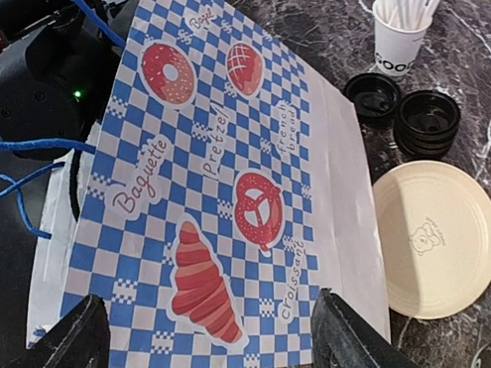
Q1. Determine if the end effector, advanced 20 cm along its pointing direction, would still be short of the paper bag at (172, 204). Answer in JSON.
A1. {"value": false}

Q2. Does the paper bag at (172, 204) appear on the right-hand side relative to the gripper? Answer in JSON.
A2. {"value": false}

